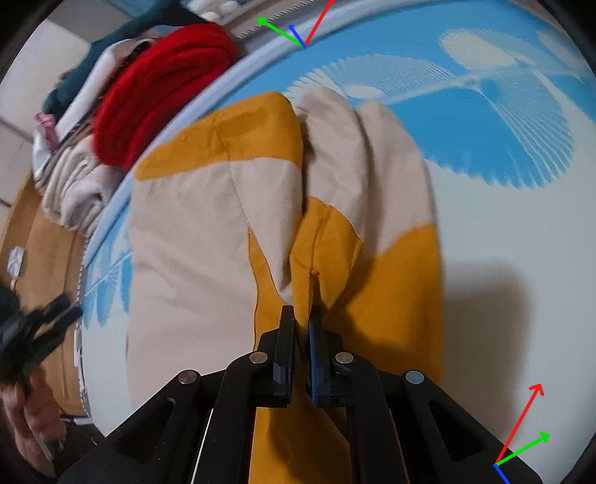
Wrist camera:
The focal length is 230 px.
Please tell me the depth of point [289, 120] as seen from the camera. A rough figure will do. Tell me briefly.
Roughly 169 millimetres.
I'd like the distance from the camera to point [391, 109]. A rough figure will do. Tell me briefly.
189 millimetres, roughly.
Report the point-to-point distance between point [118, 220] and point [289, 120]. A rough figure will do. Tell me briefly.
~706 millimetres
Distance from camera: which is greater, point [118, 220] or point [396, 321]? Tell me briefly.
Point [118, 220], I'd say.
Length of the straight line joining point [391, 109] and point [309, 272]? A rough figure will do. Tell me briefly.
About 184 millimetres apart.
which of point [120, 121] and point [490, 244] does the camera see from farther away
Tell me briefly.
I think point [120, 121].
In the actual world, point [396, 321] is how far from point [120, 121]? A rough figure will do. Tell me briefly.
Around 817 millimetres.
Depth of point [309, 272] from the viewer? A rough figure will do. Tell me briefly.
It's roughly 124 millimetres from the lens.
